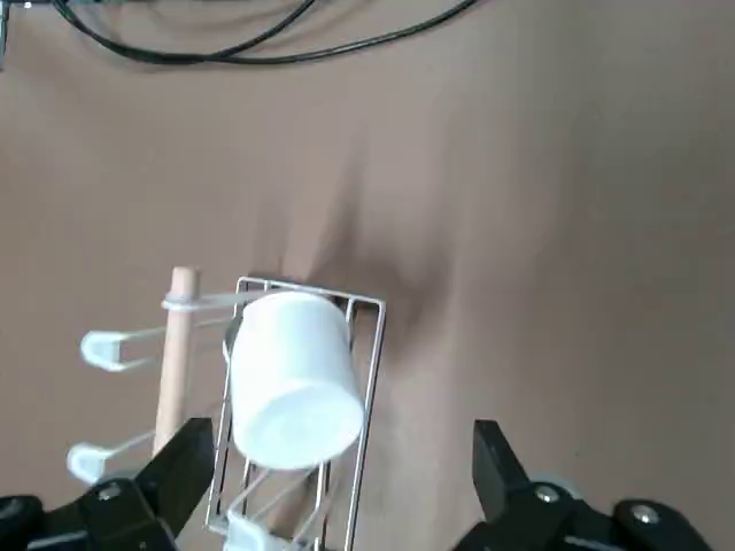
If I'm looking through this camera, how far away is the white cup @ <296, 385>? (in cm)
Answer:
Depth: 20 cm.
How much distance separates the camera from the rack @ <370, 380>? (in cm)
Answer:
That's 36 cm.
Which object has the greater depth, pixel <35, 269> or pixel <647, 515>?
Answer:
Pixel <35, 269> is further.
